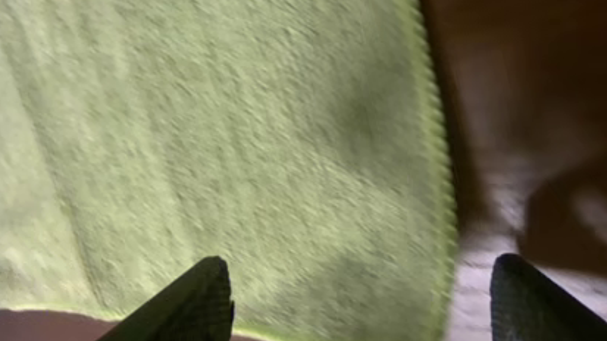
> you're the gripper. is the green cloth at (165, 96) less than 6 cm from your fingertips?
No.
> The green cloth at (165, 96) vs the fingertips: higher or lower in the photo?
Higher.
